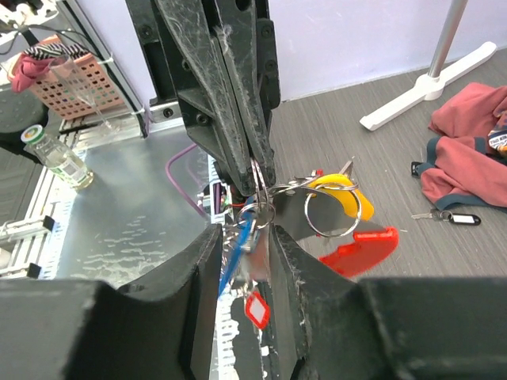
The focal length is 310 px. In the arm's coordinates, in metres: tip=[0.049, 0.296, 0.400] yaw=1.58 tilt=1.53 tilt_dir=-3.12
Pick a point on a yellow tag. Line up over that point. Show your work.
Yellow tag: pixel (345, 198)
Where the gripper would land: (299, 363)
Gap right in the picture ~ 0.046 m
Gap up in the picture ~ -0.002 m
Picture right, in the arm's axes = (cos(yaw), sin(yaw)) = (cos(1.58), sin(1.58)) = (-0.009, 1.000)
Picture up, in the arm's axes = (-sin(yaw), cos(yaw)) = (-1.000, -0.009)
Move = gap right * picture right + gap up * picture up = 0.046 * (-0.009, 1.000) + (-0.002) * (-1.000, -0.009) = (0.002, 0.046) m
Goal = tip + move = (0.049, 0.296) + (0.002, 0.046) = (0.051, 0.342) m
Distance to move = sqrt(0.002**2 + 0.046**2) = 0.046 m
Lined up to begin with (within 0.02 m)? 0.046 >= 0.02, so no
